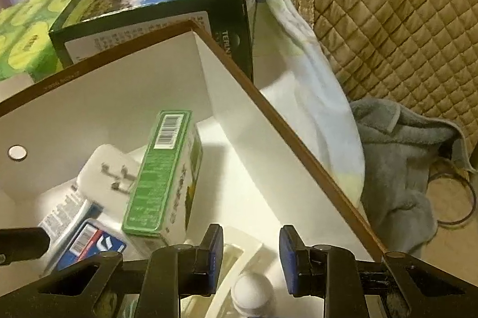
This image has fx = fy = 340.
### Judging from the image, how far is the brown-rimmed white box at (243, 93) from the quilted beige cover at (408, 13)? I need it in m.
0.373 m

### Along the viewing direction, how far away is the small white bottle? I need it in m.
0.184 m

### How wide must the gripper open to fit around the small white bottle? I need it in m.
0.025 m

